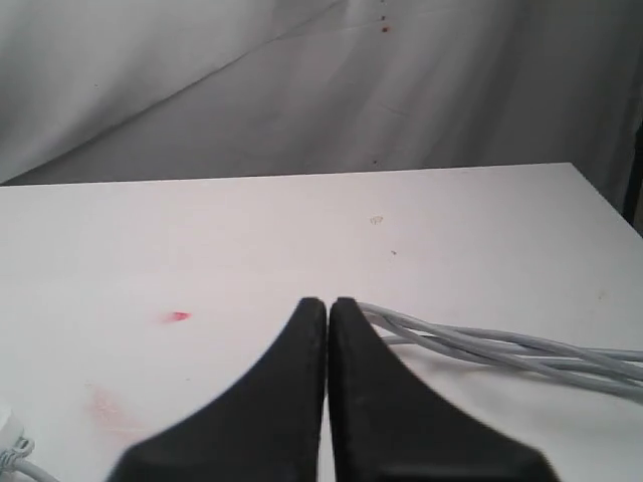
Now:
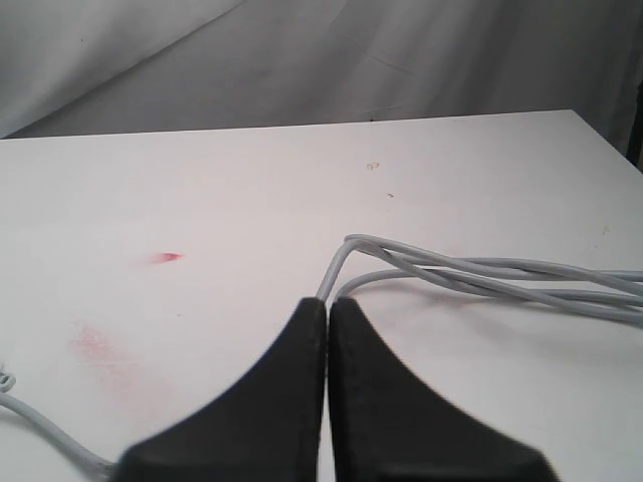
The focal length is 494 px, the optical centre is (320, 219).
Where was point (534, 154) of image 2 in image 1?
[533, 211]
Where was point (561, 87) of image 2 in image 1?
[559, 135]
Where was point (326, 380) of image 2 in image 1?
on the gripper
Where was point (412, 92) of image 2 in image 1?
[414, 137]
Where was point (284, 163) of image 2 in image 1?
[291, 216]
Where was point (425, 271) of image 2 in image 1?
[425, 339]
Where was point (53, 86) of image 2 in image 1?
[65, 128]
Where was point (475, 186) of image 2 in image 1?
[476, 244]
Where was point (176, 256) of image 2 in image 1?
[185, 315]
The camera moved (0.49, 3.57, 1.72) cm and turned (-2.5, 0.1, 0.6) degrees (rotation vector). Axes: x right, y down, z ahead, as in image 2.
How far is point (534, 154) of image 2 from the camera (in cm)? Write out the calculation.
Match in image 1: (533, 211)
Lens distortion: small
Without the rotation = (533, 211) rotated by (2.5, -0.1, -0.6) degrees = (532, 187)
Parallax in y = 187 - 154 = 33 px
Pixels from centre = 187 - 219 = -32 px
Depth = (focal length * move down - pixels from centre * move ahead) / parallax = (494 * 3.57 - (-32) * 1.72) / 33 = (1763.58 - (-55.04)) / 33 = 1818.62 / 33 = 55.1 cm
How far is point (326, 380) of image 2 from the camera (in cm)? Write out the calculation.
Match in image 1: it moves with the camera, so can't triangulate
Depth by eye ~ 10.5 cm
